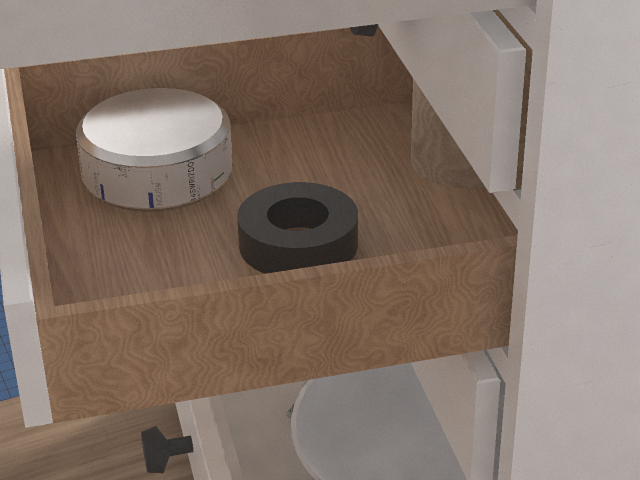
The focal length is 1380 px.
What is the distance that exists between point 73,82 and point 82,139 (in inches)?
2.10

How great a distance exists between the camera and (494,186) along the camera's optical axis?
59.6 centimetres

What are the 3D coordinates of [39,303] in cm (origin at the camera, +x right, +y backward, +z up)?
(-12.0, -58.8, -2.7)

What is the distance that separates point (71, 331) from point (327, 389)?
29.3 centimetres

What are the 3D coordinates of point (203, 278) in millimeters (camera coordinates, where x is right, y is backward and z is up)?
(-59, -695, -19)

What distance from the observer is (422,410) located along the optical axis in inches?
34.14

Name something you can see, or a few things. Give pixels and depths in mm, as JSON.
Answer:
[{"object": "can", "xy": [154, 149], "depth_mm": 734}]

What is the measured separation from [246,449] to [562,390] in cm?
26.5

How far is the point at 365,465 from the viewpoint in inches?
32.54

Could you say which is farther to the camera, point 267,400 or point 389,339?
point 267,400

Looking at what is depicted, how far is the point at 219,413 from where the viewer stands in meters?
0.791

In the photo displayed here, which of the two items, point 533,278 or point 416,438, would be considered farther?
point 416,438

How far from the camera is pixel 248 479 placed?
0.824 meters

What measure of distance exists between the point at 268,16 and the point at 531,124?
12.0 cm

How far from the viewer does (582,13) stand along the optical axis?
532 mm

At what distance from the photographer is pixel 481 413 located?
26.34 inches

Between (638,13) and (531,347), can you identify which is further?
(531,347)

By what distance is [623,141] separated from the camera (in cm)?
57.0
